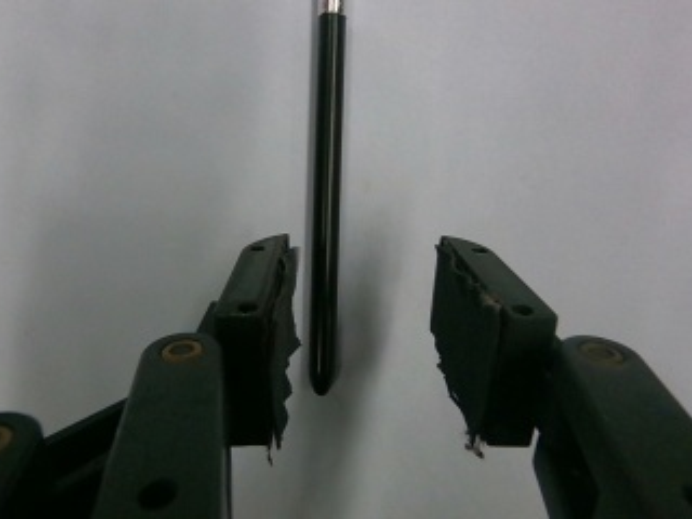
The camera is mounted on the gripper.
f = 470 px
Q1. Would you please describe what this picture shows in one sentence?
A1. A dark two-fingered gripper with ragged pads is open on either side of a slim, glossy black pen-like object on a plain pale surface.

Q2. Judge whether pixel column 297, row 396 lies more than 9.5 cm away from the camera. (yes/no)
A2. yes

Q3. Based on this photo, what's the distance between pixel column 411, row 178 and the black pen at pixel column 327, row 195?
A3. 2.5 cm

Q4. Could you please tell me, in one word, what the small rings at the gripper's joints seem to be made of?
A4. Metal

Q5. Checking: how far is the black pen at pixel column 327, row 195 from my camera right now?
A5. 13.0 cm

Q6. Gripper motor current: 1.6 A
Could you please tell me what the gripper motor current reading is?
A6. It is 1.6 A

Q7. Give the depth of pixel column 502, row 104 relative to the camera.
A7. 13.6 cm

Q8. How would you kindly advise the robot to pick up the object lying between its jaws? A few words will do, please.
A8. Close gently around its sides

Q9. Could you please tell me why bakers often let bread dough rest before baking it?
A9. Resting gives the yeast time to make gas, so the dough rises and the bread turns out lighter.

